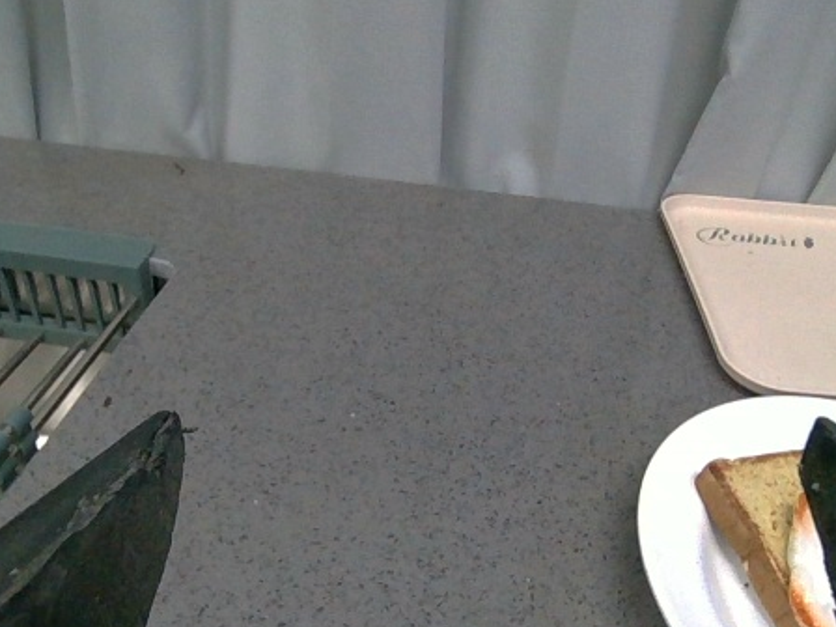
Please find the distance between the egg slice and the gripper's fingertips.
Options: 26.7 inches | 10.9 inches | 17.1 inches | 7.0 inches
10.9 inches

